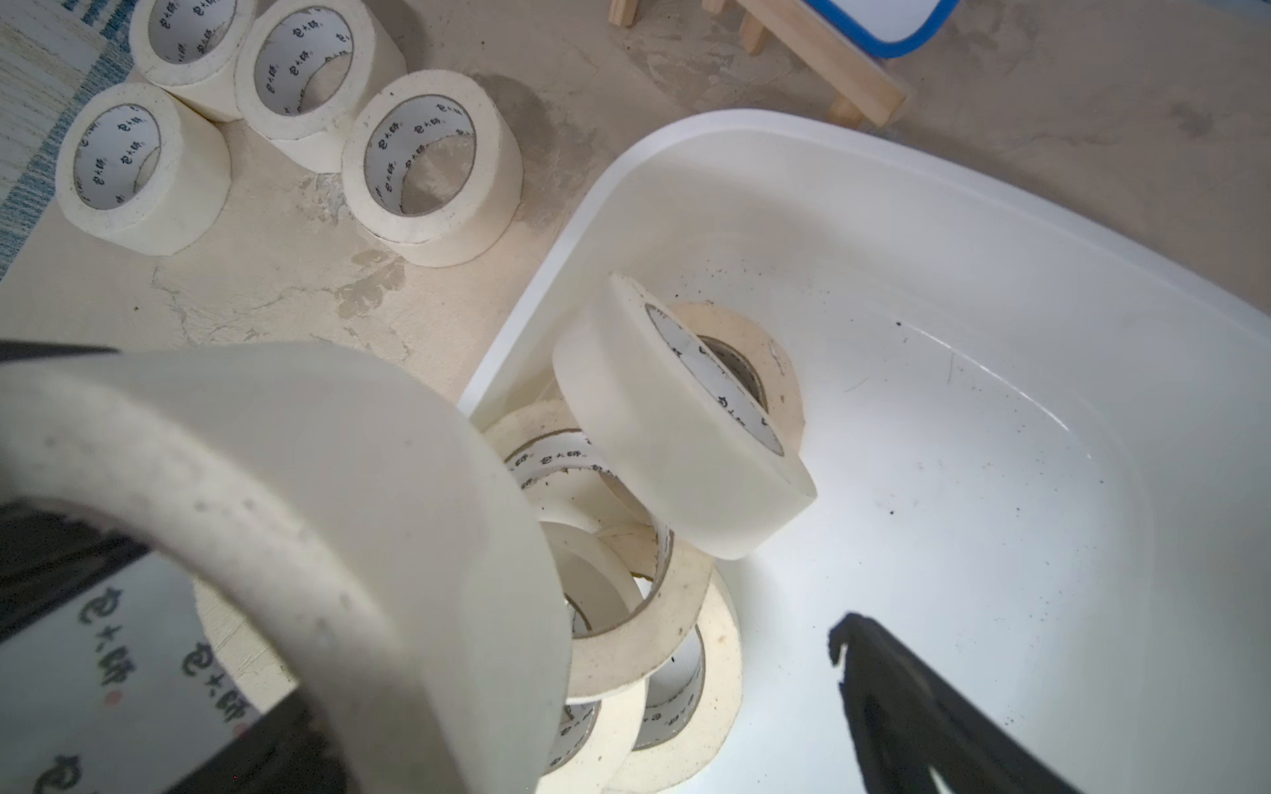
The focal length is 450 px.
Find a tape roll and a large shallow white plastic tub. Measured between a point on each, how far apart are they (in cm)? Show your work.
Tape roll: pixel (161, 175), depth: about 32.9 cm
Large shallow white plastic tub: pixel (1035, 378), depth: about 23.4 cm
Offset in the image plane: about 57.7 cm
Depth offset = 32.9 - 23.4 = 9.5 cm
Total distance = sqrt(offset in the image plane^2 + depth offset^2) = sqrt(57.7^2 + 9.5^2) = 58.5 cm
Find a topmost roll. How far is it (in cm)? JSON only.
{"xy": [187, 37], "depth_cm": 37.9}
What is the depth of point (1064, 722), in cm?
22.8
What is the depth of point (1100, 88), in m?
0.270
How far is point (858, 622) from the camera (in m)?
0.094
